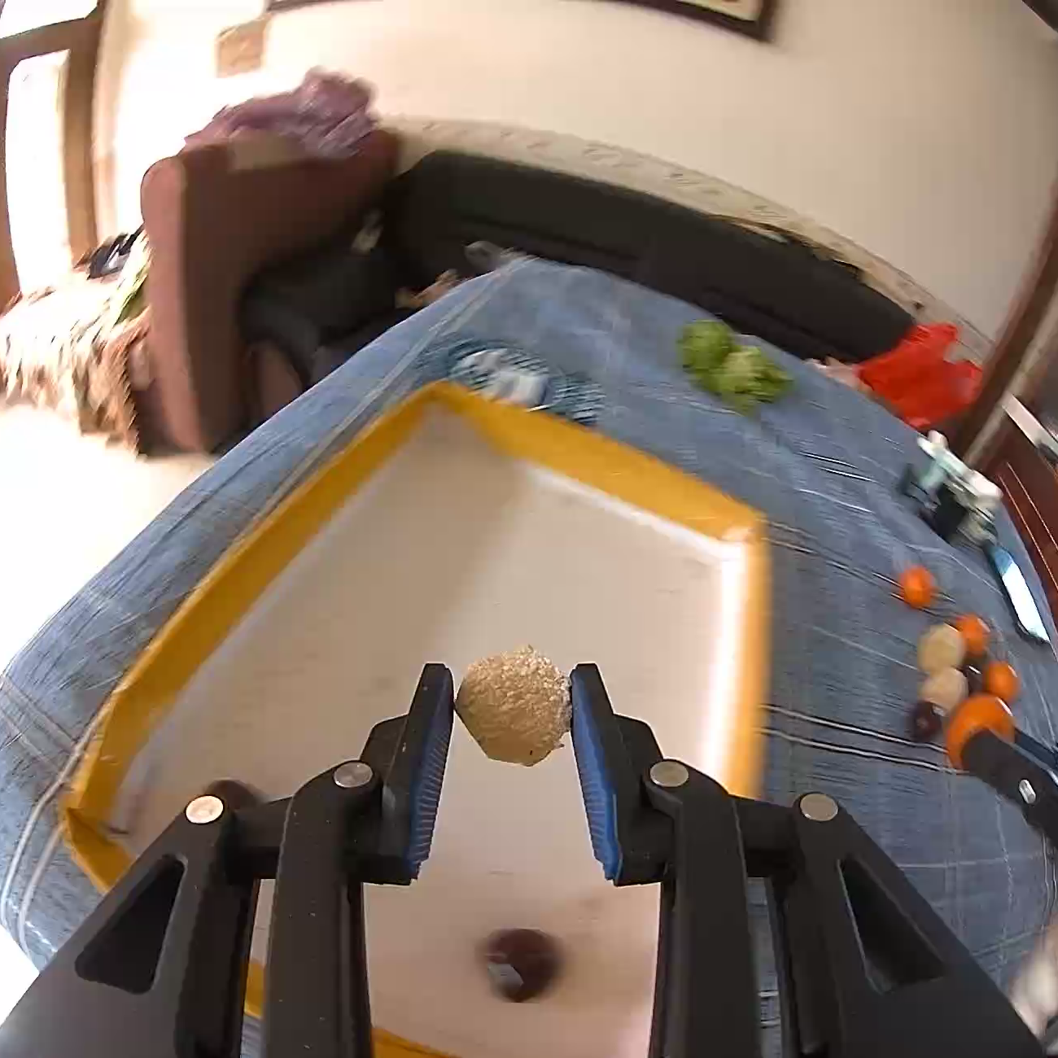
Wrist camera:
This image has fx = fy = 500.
[INFO] farther target (the yellow-rimmed tray located at (474, 526), the blue plaid cloth located at (819, 461)): The blue plaid cloth
[INFO] the red plastic bag located at (927, 387) camera distance: 90 cm
[INFO] the small pale round chunk located at (511, 703) depth value: 11 cm
